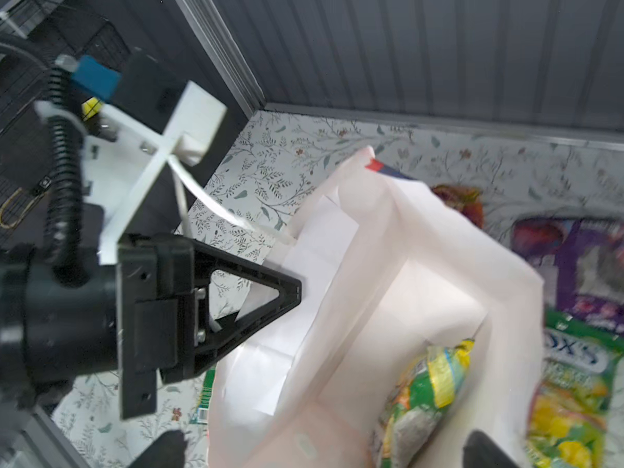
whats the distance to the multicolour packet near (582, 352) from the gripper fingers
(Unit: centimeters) 37.9 cm
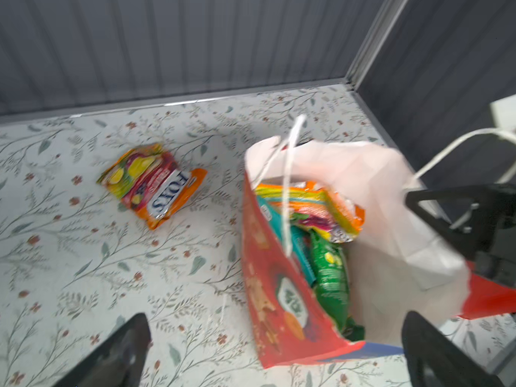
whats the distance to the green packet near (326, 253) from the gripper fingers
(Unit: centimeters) 20.7 cm
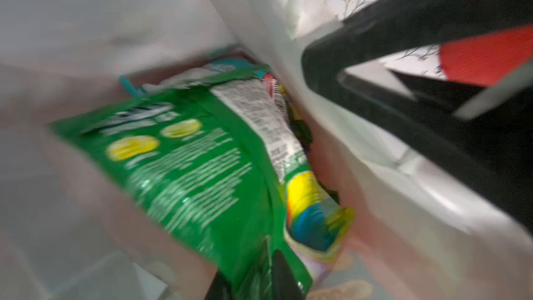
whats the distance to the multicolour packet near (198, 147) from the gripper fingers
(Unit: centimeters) 5.5 cm
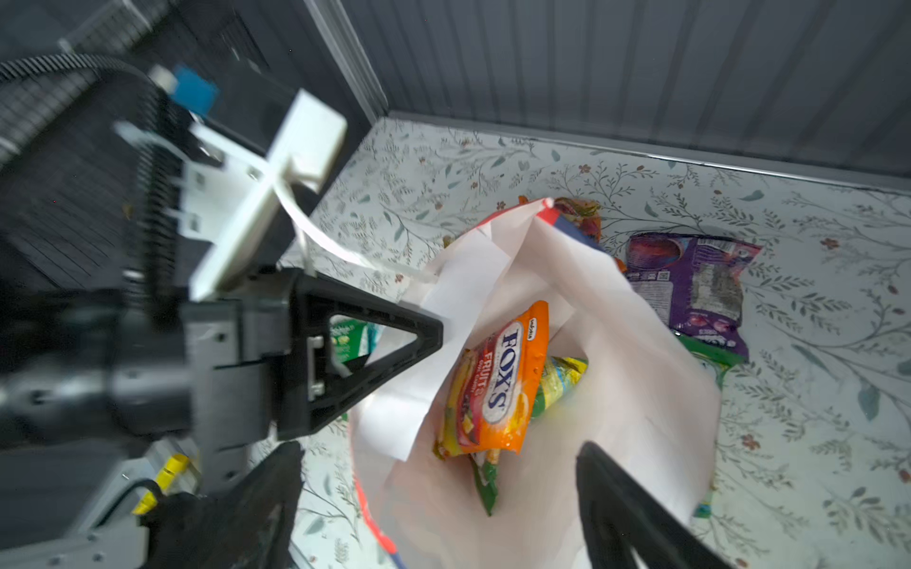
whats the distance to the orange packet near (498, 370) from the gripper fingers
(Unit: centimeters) 19.9 cm
